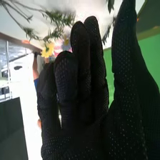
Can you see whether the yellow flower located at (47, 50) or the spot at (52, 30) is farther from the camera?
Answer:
yellow flower located at (47, 50)
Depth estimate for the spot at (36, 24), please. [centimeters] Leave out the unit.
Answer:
17.0
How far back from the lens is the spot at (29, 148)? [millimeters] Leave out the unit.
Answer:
2765
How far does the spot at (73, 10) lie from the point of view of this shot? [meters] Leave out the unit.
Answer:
0.161
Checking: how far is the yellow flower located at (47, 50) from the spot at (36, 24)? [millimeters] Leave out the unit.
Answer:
91
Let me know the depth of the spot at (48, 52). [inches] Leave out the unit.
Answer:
10.3
